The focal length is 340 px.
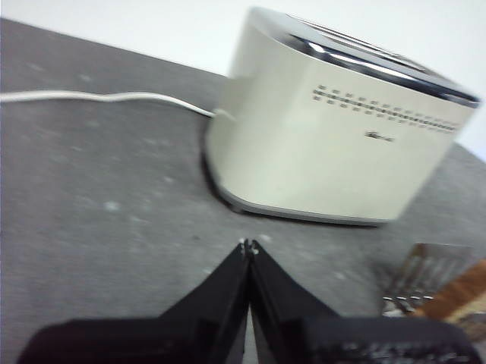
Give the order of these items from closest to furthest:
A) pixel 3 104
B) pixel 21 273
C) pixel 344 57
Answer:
pixel 21 273
pixel 344 57
pixel 3 104

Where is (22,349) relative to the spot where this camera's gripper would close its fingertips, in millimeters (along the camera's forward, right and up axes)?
(52, -122, -63)

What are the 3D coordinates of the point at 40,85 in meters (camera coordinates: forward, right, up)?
(0.416, -0.251, 0.117)

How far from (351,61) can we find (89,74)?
15.15 inches

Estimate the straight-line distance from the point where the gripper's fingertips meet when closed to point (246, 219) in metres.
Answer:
0.215

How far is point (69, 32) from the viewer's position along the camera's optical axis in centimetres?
59.0

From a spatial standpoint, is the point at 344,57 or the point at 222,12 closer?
the point at 344,57

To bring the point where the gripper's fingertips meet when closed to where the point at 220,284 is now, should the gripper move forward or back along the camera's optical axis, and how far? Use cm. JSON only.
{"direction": "back", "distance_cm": 3.8}

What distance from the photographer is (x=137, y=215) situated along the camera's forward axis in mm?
298

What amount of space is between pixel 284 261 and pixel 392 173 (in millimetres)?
144

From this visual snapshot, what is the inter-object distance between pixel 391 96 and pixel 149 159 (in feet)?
0.809

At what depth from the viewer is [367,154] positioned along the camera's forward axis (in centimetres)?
32.6

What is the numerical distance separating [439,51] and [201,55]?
53.3 cm

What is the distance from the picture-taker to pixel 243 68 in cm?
30.7

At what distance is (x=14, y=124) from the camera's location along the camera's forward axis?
340 millimetres

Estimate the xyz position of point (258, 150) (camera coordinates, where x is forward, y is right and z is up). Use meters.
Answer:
(0.306, 0.009, 0.029)

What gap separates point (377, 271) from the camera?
0.357m

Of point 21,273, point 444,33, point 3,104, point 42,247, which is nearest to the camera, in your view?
point 21,273

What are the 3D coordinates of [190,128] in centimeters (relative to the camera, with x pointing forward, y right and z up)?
(47.0, -8.0, 7.5)

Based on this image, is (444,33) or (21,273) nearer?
(21,273)

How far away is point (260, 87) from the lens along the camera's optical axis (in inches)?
11.27

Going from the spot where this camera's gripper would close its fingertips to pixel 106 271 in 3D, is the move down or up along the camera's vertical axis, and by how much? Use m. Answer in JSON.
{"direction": "down", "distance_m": 0.035}

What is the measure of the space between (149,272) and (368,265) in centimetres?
22.4

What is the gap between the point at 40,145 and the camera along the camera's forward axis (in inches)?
12.87

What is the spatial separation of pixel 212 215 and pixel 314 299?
0.252 metres

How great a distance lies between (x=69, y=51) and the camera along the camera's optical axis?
54.4 cm

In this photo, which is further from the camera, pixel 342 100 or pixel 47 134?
pixel 47 134
